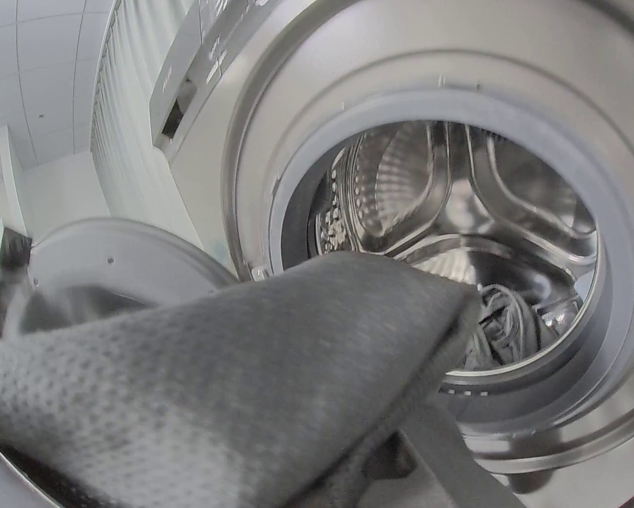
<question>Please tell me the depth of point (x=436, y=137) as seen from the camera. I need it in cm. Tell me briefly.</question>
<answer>From the lens, point (x=436, y=137) is about 36.5 cm away.</answer>
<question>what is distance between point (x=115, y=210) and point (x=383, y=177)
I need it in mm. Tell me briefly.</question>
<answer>Point (x=115, y=210) and point (x=383, y=177) sit about 3837 mm from each other.</answer>
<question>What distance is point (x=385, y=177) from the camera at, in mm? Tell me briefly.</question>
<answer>Seen from the camera, point (x=385, y=177) lies at a depth of 465 mm.</answer>
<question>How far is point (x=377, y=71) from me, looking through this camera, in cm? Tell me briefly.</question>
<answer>The distance between the lens and point (x=377, y=71) is 13.2 cm.</answer>
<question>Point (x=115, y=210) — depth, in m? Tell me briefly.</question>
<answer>The camera is separated from point (x=115, y=210) by 2.963 m.</answer>
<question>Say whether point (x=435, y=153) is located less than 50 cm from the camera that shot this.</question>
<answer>Yes.</answer>
